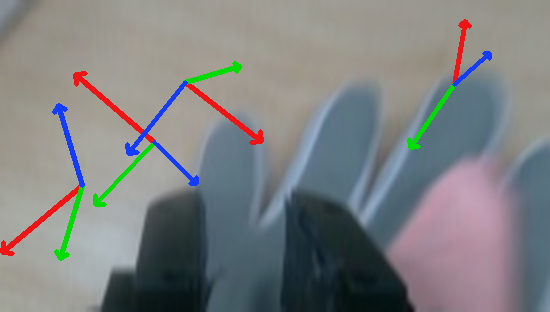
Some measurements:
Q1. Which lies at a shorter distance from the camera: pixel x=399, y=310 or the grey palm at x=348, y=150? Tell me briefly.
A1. That's pixel x=399, y=310.

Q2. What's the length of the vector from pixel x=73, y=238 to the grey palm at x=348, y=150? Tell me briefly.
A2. They're about 9.9 centimetres apart.

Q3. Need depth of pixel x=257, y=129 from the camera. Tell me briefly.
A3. Maybe 22.7 centimetres.

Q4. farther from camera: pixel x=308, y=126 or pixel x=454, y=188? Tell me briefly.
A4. That would be pixel x=308, y=126.

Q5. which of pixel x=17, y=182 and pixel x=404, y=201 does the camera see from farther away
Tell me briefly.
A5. I think pixel x=17, y=182.

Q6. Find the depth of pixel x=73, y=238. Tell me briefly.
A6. The camera is 19.8 centimetres from pixel x=73, y=238.

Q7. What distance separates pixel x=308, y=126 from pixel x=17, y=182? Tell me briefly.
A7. They're about 11.4 centimetres apart.

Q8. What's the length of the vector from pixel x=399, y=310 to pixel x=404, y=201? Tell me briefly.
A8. ~9.8 centimetres

